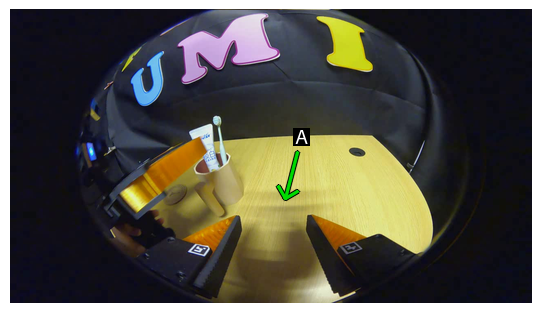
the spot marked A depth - 238 mm.
